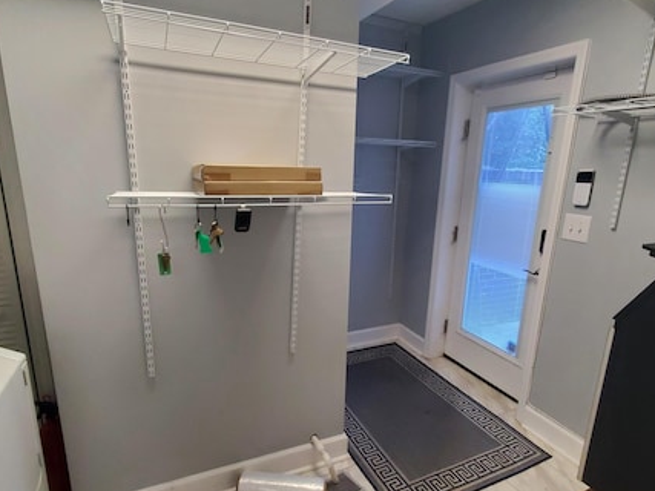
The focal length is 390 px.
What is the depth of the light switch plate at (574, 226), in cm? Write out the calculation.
Endpoints: (578, 213), (574, 241)
Real size ≈ 14.6 cm
Apparent size = sqrt((578 - 574)^2 + (241 - 213)^2) = 28 px
Distance from the camera = focal length * real size / apparent size = 390 * 14.6 / 28 = 203.4 cm
